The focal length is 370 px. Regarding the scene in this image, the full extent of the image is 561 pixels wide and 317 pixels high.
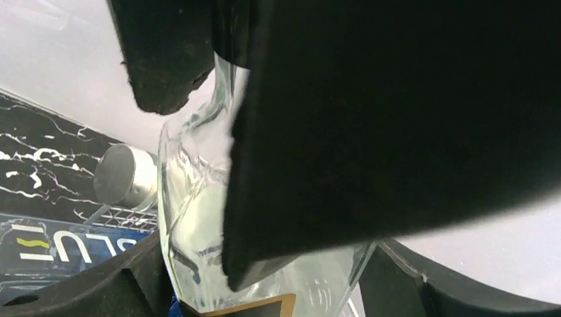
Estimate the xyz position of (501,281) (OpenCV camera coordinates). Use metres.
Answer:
(0.260, 0.146, 0.428)

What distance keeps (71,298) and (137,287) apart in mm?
19

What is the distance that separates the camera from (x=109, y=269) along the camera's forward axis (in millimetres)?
88

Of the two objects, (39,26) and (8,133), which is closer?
(8,133)

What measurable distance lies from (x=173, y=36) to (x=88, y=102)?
41.8 cm

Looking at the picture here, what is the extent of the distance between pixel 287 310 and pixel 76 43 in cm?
41.5

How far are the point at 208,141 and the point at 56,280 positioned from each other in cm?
18.5

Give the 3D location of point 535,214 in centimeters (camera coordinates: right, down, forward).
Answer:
(29.8, 6.6, 43.0)

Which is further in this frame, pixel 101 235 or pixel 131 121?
pixel 131 121

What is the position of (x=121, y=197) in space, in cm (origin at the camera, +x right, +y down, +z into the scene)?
(-7.8, 1.9, 17.8)

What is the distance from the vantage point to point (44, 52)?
1.305 feet

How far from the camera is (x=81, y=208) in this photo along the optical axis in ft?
1.153

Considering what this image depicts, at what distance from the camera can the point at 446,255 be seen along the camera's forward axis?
0.467 m

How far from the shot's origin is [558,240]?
1.352 ft

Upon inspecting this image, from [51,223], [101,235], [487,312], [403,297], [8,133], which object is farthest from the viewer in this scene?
[8,133]

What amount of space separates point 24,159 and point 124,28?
0.319m

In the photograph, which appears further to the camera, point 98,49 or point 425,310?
point 98,49

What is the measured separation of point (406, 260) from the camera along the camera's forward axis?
0.095 m

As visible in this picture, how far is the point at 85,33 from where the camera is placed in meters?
0.399

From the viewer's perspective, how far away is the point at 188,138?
8.4 centimetres

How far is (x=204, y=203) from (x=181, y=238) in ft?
0.034

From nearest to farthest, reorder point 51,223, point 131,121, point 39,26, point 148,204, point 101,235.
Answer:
point 148,204
point 51,223
point 101,235
point 39,26
point 131,121

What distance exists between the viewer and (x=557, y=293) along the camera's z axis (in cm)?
39.8
